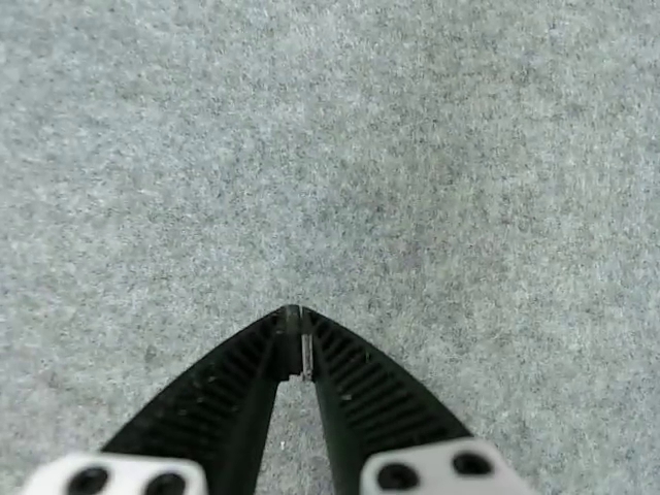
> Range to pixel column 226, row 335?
19.5 centimetres
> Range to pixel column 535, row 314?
21.9 centimetres
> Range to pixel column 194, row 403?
9.3 centimetres
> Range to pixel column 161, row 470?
7.3 centimetres
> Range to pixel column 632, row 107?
23.2 centimetres
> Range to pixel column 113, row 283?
18.8 centimetres
